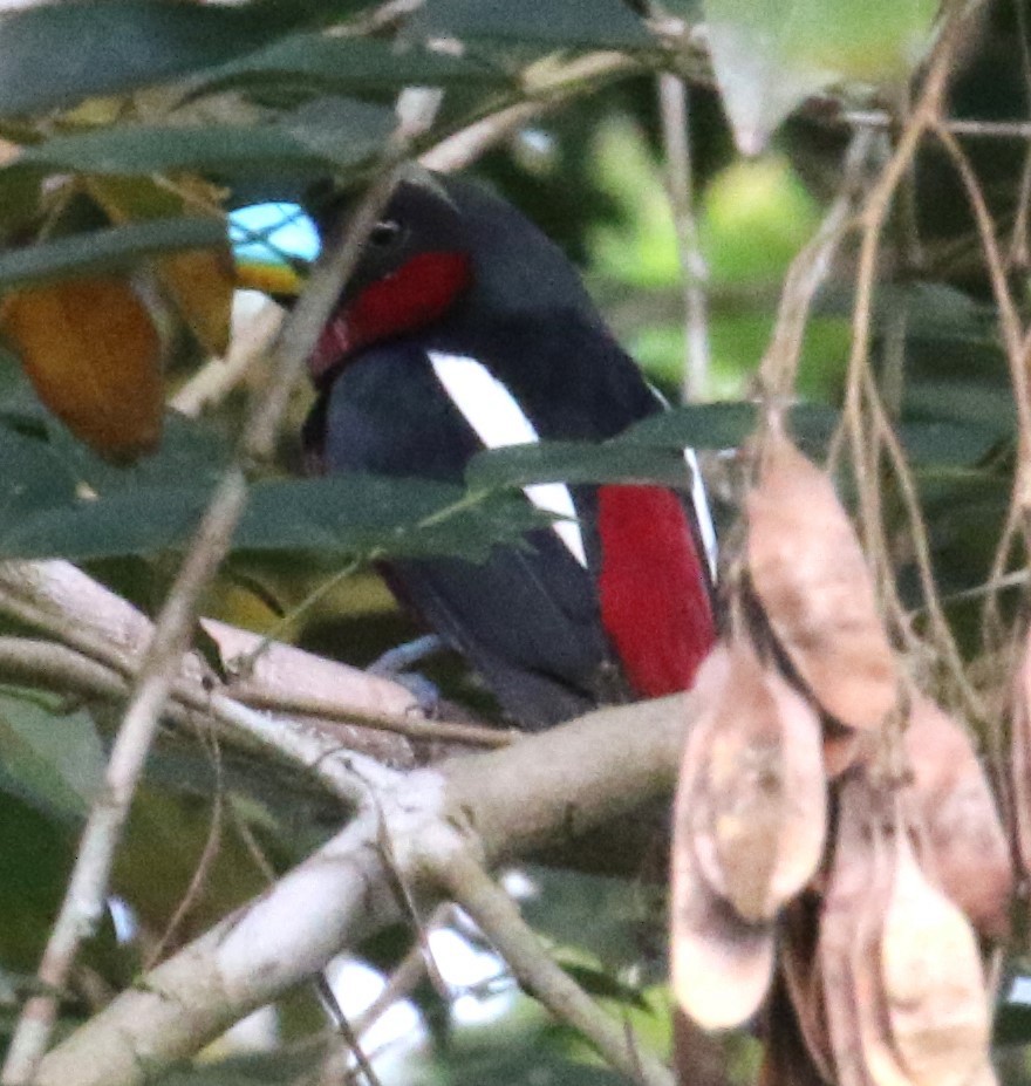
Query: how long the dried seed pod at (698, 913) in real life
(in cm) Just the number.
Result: 9.3
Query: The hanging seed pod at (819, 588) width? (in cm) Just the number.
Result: 2.8
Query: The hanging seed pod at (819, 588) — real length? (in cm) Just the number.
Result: 7.6
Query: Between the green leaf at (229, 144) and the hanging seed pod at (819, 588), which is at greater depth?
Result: green leaf
